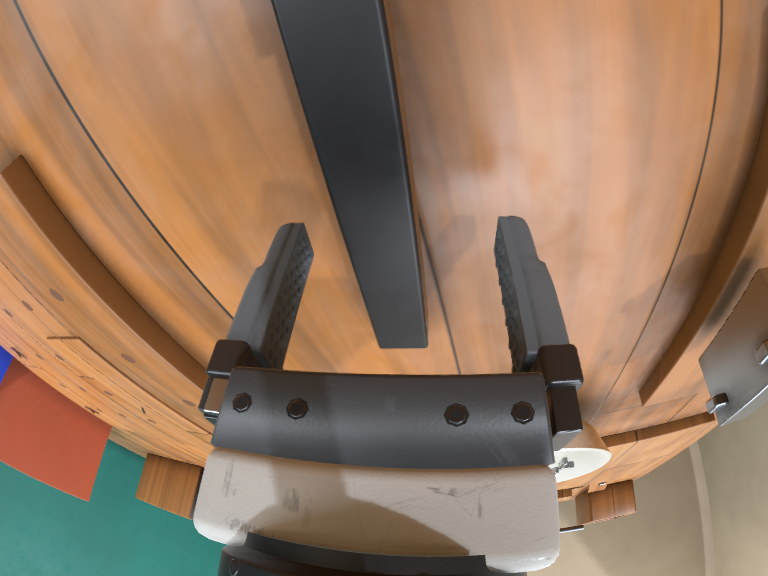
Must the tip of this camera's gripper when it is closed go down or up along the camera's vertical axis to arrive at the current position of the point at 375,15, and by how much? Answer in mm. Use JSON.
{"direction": "up", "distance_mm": 47}

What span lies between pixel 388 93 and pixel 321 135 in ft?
0.08

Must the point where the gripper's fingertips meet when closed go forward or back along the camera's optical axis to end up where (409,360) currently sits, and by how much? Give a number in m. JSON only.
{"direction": "forward", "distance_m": 0.122}

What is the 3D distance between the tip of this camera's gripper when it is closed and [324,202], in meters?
0.04

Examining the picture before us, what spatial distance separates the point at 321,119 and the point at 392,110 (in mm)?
21

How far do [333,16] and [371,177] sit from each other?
2.04 inches

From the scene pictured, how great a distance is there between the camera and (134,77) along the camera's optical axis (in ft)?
0.34

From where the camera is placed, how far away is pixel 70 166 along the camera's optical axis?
0.14 m

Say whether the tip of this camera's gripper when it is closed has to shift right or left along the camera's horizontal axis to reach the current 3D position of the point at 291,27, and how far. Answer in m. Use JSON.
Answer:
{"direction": "left", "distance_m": 0.030}

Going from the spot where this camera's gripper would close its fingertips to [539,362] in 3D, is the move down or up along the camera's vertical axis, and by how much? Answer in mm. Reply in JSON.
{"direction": "down", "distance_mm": 37}

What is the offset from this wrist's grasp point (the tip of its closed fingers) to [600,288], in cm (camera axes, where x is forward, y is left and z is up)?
(4.9, -11.7, -2.0)

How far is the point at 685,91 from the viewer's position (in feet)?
0.29

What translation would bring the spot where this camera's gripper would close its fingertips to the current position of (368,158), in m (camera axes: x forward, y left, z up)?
(-0.025, 0.011, 0.020)

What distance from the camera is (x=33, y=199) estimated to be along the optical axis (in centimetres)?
13.7

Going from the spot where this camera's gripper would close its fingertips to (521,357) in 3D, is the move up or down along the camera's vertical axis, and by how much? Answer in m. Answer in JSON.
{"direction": "down", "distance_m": 0.037}

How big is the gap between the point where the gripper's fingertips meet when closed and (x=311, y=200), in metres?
0.05

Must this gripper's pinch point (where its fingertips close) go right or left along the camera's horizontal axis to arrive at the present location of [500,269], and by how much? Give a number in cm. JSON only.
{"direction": "right", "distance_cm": 3.3}

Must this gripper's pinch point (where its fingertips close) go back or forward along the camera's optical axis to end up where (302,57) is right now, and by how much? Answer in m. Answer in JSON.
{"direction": "back", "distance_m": 0.050}

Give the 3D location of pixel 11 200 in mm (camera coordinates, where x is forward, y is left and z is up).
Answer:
(125, 223, 52)

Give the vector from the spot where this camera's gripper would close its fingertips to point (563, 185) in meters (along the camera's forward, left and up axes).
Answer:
(0.005, -0.070, 0.024)
